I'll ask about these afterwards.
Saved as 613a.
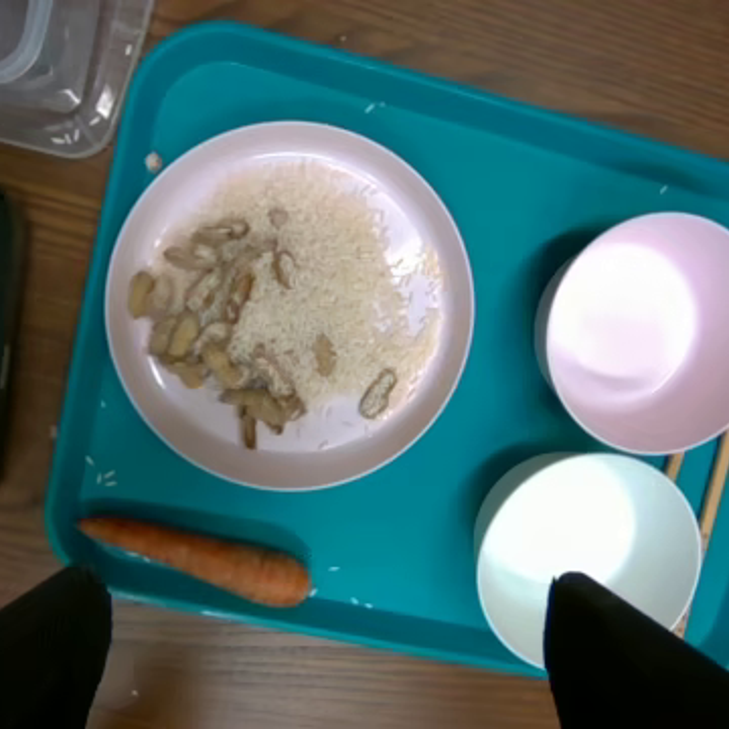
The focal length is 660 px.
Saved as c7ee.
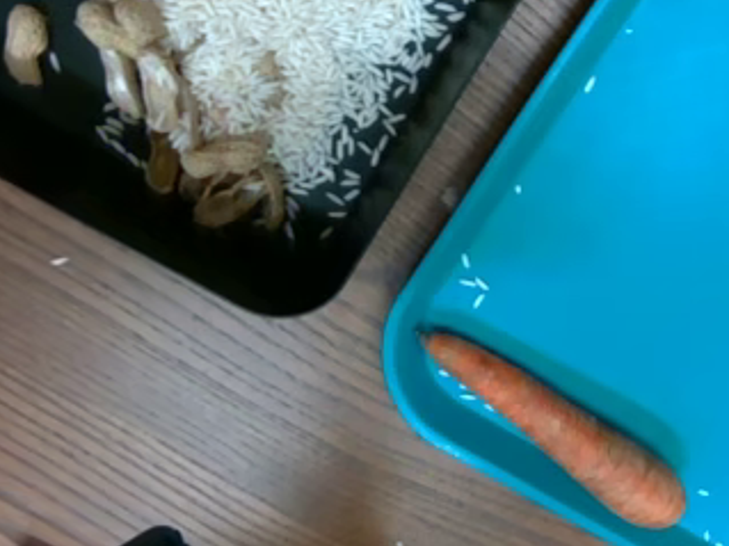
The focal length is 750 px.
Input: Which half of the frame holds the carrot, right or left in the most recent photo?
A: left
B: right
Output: B: right
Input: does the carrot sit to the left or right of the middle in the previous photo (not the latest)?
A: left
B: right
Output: A: left
